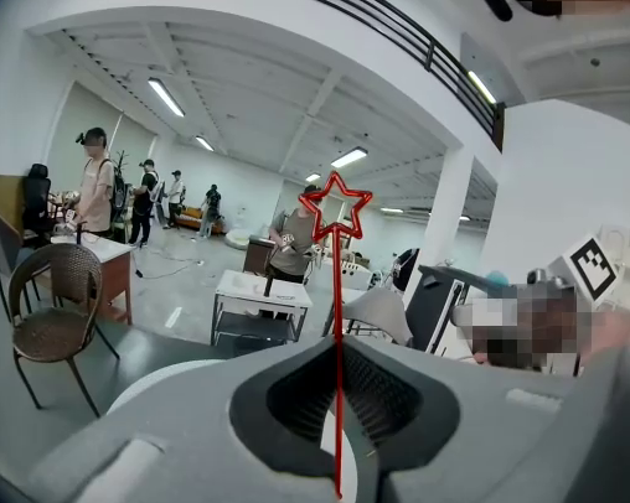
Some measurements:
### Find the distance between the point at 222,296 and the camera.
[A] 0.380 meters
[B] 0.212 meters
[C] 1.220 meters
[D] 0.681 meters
C

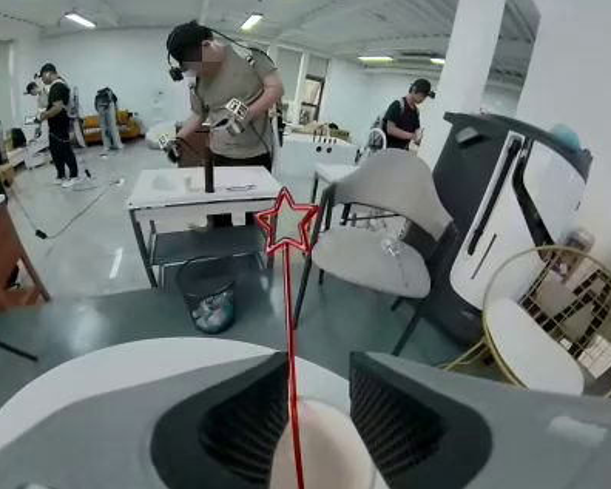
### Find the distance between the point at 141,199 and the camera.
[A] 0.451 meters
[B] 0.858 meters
B

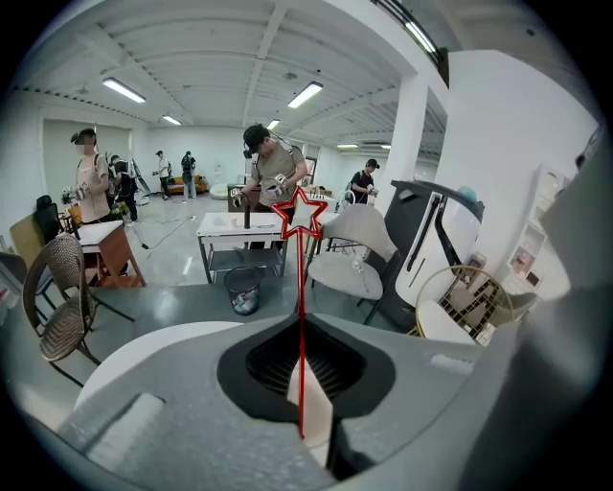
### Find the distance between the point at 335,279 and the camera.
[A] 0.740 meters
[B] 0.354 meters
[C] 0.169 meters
A

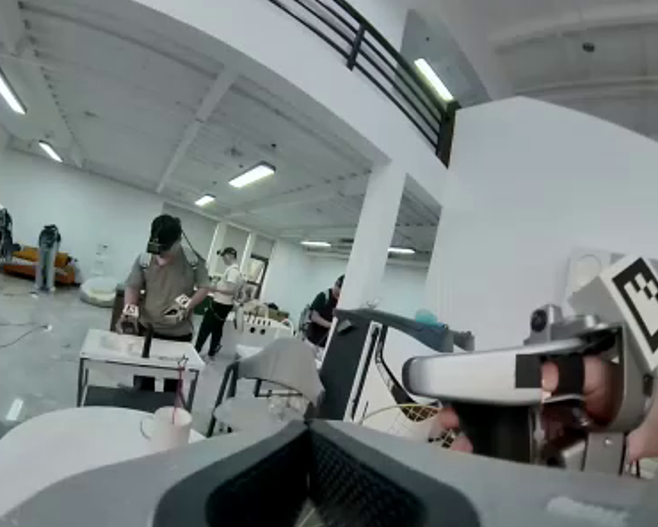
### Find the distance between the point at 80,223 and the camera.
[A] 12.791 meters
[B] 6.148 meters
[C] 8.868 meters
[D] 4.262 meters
D

